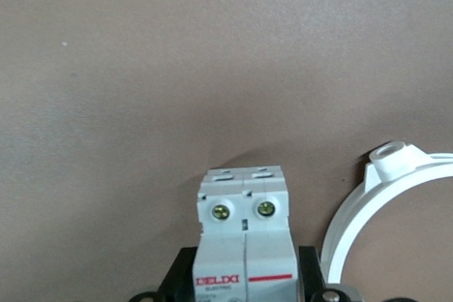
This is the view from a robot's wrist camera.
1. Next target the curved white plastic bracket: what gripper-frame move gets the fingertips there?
7.0 cm right, 4.1 cm up, 1.3 cm forward
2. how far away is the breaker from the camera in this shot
roughly 12.9 cm
